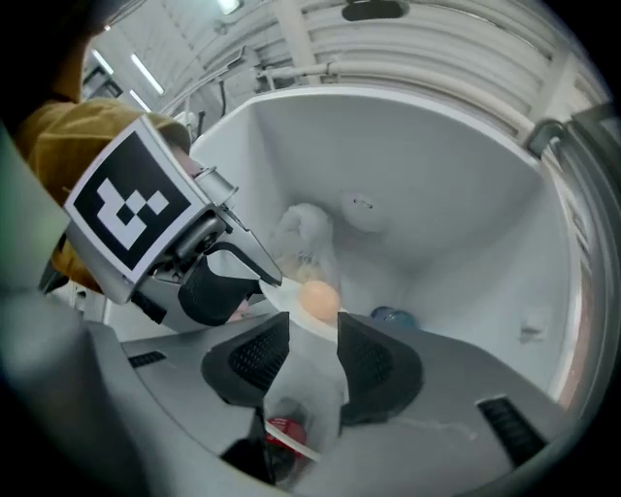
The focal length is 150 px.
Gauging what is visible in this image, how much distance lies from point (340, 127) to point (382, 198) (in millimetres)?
126

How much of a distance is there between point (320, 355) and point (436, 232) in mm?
442

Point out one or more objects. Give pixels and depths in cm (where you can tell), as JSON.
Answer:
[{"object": "egg", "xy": [319, 300]}, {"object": "plastic bag", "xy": [303, 234], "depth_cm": 32.3}]

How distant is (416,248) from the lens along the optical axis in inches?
10.65

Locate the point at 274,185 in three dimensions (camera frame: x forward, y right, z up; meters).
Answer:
(0.323, -0.086, 0.140)

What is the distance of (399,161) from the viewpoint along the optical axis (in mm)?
151

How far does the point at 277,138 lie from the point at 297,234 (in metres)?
0.205

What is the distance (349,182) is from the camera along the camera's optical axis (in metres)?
0.233

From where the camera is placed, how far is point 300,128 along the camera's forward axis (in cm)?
18.6

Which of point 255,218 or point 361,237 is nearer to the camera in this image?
point 255,218

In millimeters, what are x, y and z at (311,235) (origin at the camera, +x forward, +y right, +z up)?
(322, 2, 23)

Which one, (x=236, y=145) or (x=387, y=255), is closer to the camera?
(x=236, y=145)

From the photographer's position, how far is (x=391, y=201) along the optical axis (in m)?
0.214

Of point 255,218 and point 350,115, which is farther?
point 255,218

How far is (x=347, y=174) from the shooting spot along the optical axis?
22.1 cm

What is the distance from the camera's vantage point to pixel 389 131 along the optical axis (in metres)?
0.126

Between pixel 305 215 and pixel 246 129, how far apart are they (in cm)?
19.8

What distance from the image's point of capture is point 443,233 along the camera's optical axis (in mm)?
190
